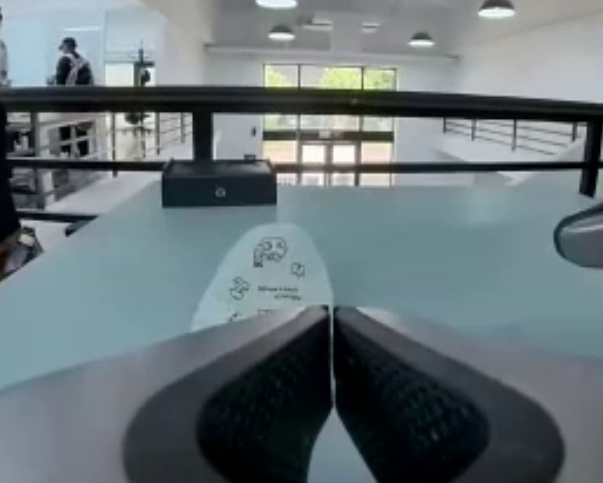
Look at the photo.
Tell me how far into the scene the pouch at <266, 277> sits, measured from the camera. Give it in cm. 42.6 centimetres
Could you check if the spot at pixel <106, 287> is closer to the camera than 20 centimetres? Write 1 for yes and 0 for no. 0
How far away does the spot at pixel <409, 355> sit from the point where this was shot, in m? 0.085 metres
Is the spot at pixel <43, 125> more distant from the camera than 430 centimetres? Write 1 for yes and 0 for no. 0
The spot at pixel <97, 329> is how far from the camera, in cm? 37.6 centimetres
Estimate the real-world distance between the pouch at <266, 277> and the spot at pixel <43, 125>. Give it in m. 2.840 metres
